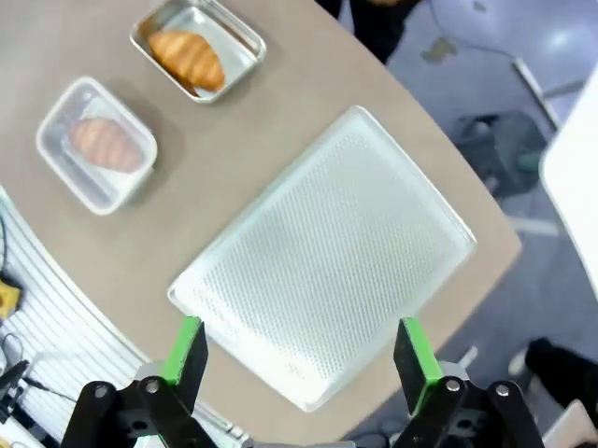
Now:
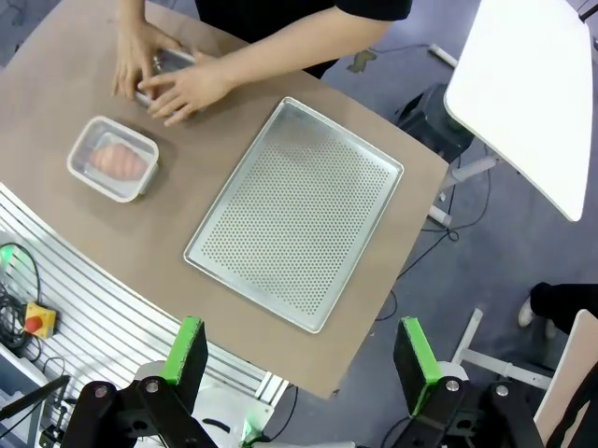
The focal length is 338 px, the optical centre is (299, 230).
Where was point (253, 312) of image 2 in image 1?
[242, 373]
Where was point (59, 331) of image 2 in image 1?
[21, 309]
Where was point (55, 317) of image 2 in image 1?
[18, 295]
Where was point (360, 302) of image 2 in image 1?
[369, 387]
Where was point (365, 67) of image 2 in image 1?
[442, 60]
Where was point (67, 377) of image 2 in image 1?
[29, 360]
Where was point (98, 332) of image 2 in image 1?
[63, 323]
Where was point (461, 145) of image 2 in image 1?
[523, 187]
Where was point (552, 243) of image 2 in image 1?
[567, 302]
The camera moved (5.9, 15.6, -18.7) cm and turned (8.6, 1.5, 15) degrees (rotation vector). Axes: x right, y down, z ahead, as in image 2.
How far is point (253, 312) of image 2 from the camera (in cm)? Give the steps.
In image 1: (242, 373)
Lens distortion: too large to triangulate
Estimated depth ~ 64.5 cm
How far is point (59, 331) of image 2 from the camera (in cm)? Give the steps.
In image 1: (21, 309)
Lens distortion: too large to triangulate
Estimated depth ~ 70.2 cm
